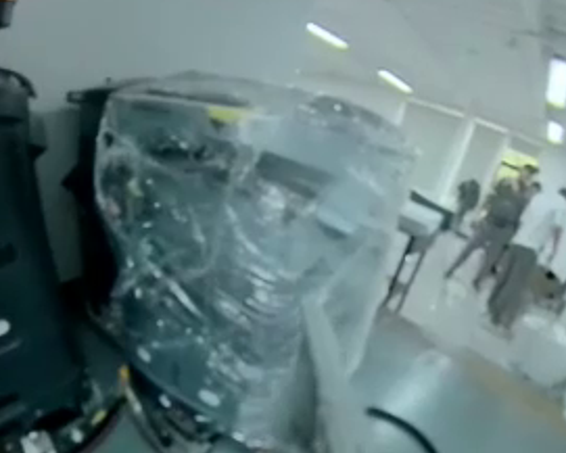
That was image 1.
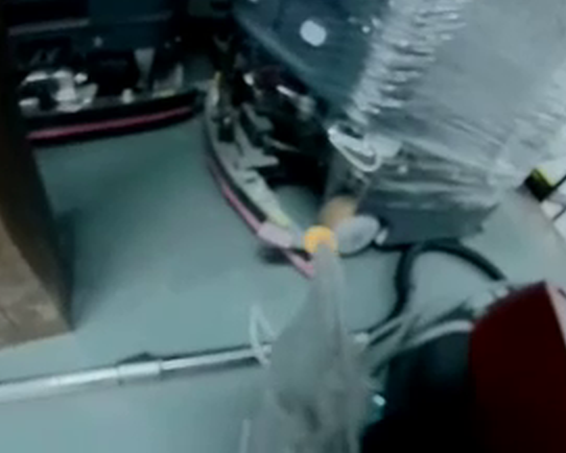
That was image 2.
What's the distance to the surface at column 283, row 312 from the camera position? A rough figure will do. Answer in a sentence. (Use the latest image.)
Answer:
The surface at column 283, row 312 sits about 582 millimetres away.
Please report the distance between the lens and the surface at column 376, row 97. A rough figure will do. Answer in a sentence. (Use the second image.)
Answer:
The camera is 467 millimetres from the surface at column 376, row 97.
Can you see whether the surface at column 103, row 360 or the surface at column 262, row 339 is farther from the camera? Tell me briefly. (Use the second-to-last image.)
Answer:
The surface at column 103, row 360.
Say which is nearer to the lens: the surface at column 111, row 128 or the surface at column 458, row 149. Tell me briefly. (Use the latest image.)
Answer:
The surface at column 458, row 149, I think.
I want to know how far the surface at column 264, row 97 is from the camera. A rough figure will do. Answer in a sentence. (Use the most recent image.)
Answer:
Its depth is about 686 millimetres.
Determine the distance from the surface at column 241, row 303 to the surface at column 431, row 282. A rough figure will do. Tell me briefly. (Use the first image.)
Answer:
Around 3240 millimetres, point to point.
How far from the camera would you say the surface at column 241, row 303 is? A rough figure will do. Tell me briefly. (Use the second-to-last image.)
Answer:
Close to 567 millimetres.
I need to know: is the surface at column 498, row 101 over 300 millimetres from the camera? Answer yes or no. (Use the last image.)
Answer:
yes
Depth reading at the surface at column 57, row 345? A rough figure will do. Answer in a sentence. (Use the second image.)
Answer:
I'd say 449 millimetres.
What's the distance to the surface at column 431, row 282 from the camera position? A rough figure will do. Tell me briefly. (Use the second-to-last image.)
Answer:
About 3268 millimetres from the camera.
